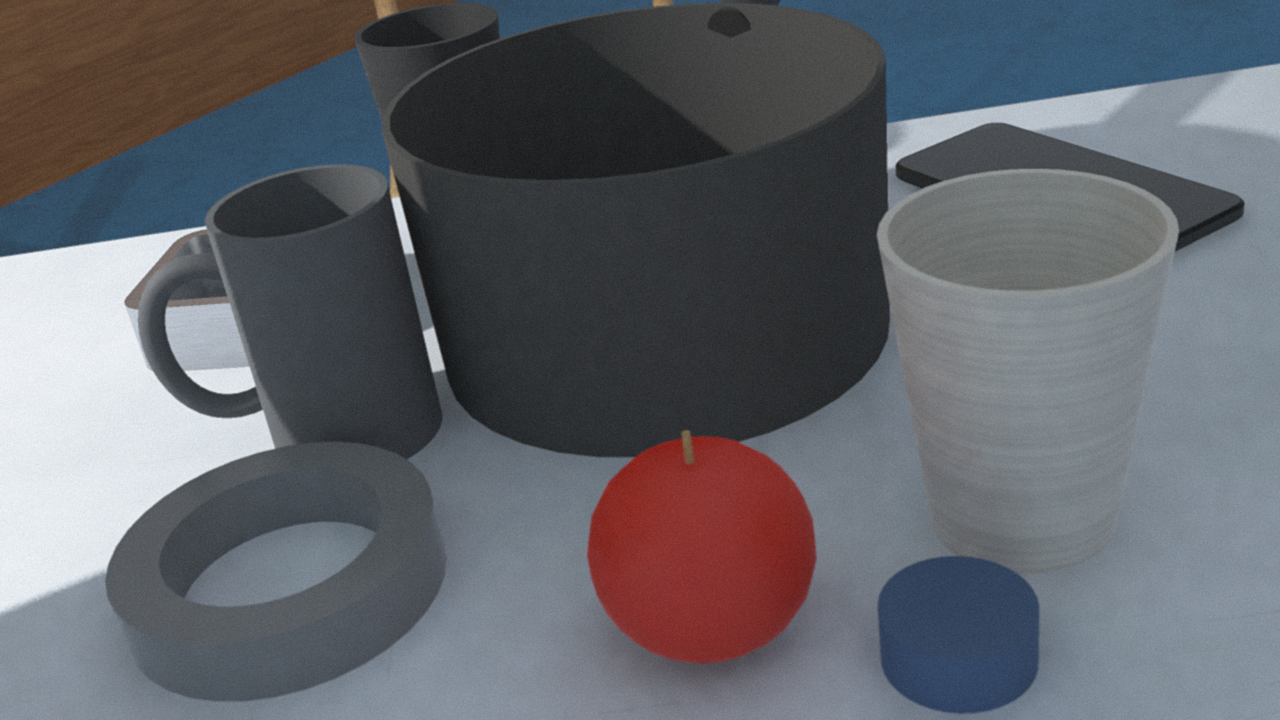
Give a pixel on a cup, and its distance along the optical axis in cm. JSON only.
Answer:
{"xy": [1028, 360], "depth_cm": 39.8}

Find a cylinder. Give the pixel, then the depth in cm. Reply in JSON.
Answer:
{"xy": [959, 634], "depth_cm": 40.0}

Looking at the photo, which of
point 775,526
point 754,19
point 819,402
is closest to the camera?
point 775,526

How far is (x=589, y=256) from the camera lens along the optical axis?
0.49 metres

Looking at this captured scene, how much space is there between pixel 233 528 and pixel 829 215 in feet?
0.81

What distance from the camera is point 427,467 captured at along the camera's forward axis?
0.55 m

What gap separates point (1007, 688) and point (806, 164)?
19.3 centimetres

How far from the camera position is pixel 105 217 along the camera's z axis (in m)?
3.09

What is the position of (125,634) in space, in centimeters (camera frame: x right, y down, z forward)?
(-16.7, 8.9, 45.8)

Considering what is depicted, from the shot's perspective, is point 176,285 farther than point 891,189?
No

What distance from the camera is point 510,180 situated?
0.49m

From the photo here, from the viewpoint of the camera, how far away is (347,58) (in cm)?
389.9

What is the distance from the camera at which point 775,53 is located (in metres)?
0.63

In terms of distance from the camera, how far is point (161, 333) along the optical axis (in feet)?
1.76

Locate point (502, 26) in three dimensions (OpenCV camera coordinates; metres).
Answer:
(-0.387, -0.939, 3.972)

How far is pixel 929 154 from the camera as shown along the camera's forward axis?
727 millimetres

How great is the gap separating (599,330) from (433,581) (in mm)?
106

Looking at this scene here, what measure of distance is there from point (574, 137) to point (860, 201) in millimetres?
186

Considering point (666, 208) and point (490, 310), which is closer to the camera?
point (666, 208)
